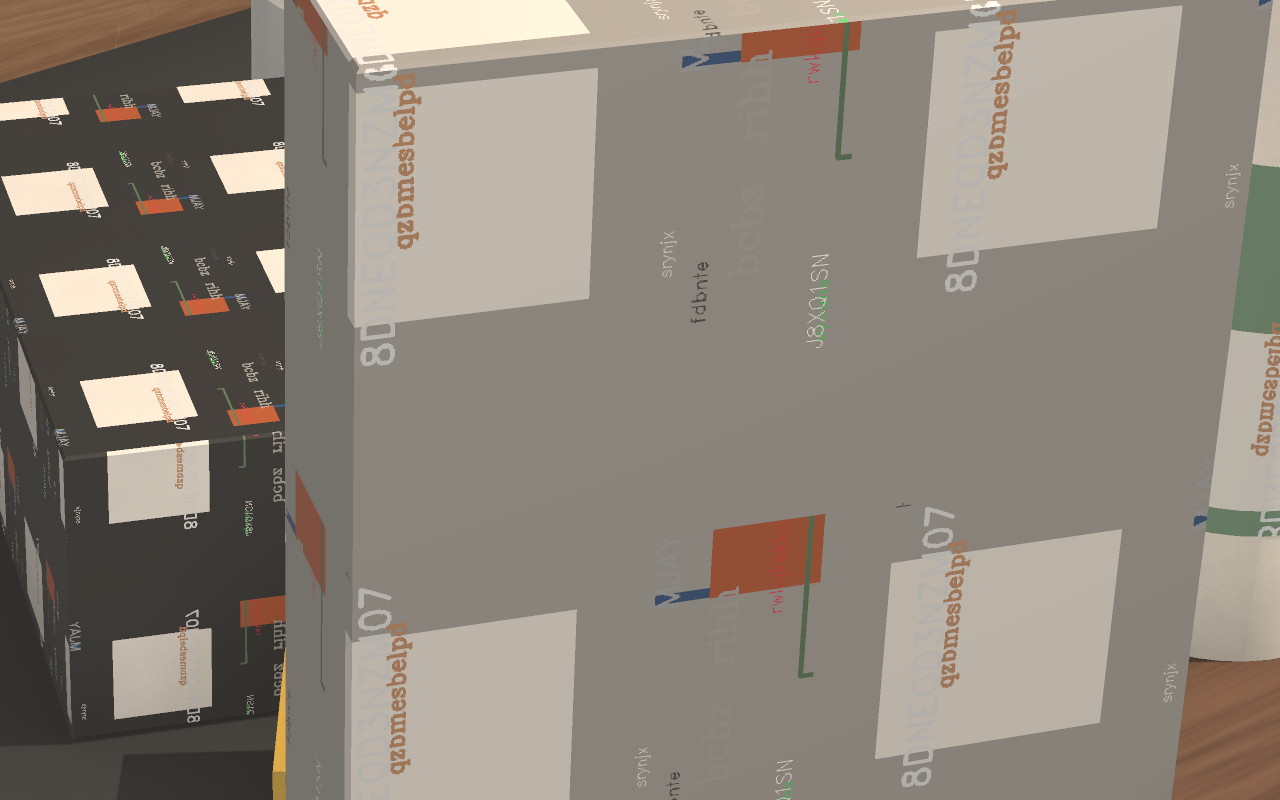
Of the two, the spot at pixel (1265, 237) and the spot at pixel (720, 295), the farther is the spot at pixel (1265, 237).
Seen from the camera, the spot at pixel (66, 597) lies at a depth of 42 in.
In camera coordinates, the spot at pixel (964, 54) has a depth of 32 in.
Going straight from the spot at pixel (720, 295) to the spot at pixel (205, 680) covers 12 in.
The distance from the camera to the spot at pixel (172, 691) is 42 in.
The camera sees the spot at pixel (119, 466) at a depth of 41 in.
